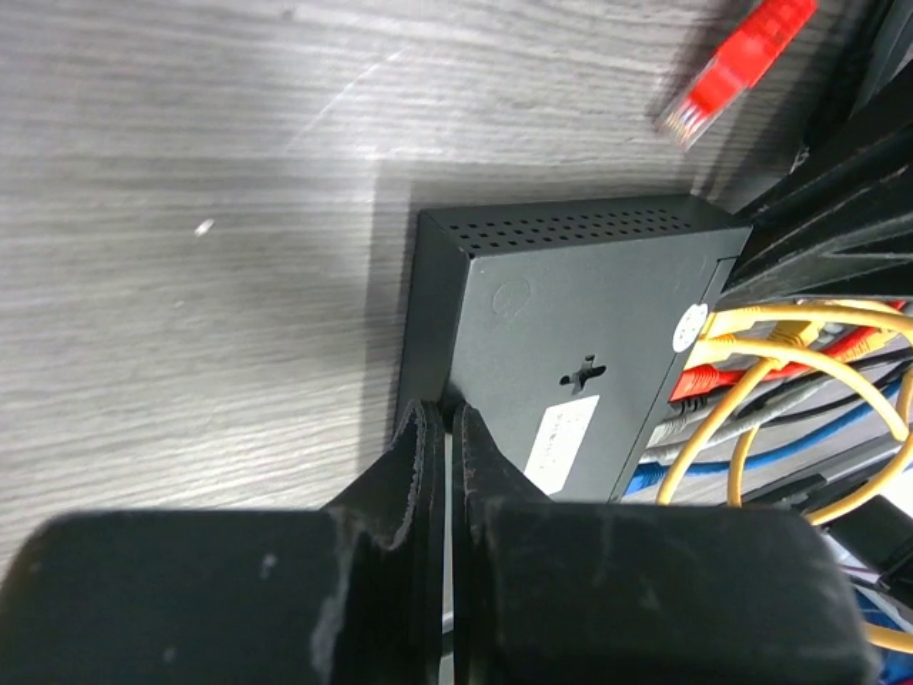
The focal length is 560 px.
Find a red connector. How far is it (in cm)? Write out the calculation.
Position in the image: (762, 36)
Edge pixels: (719, 47), (757, 80)
Apparent span = sqrt((757 - 719)^2 + (80 - 47)^2) = 50 px
Actual span ≈ 1.3 cm
Distance = focal length * actual span / apparent span = 560 * 1.3 / 50 = 14.6 cm
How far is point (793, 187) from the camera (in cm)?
16.8
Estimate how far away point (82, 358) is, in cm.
11.7
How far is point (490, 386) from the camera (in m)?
0.148
